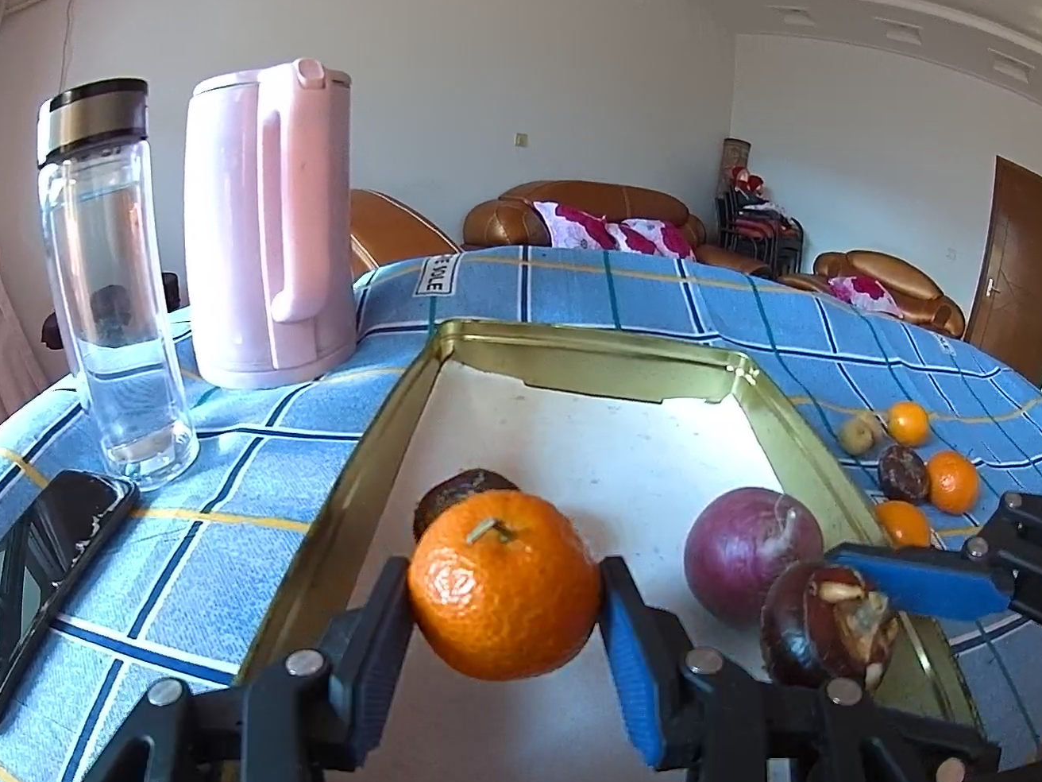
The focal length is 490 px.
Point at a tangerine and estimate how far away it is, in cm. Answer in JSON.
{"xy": [504, 582], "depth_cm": 9.4}
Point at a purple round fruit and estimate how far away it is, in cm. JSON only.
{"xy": [746, 550], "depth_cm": 13.8}
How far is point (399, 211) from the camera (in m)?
1.234
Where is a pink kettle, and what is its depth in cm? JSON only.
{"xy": [269, 230], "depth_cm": 25.1}
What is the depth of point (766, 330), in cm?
40.1
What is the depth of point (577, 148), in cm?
277.9
